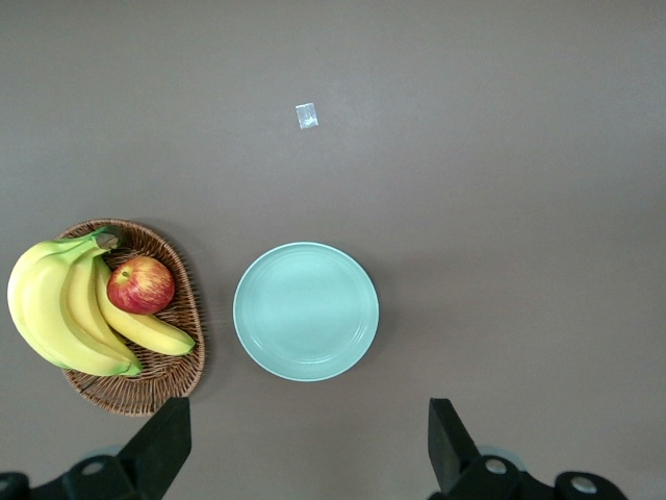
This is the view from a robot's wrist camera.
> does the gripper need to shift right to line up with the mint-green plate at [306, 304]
no
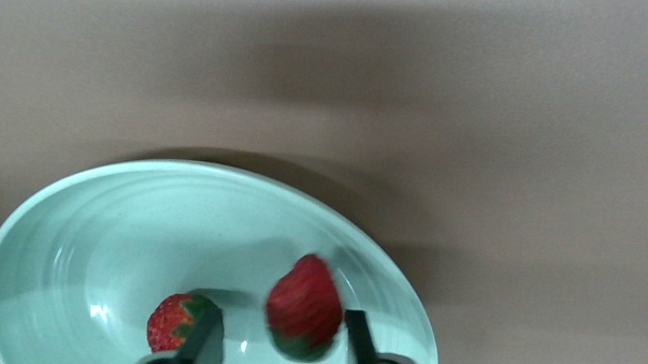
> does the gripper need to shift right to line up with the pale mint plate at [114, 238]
no
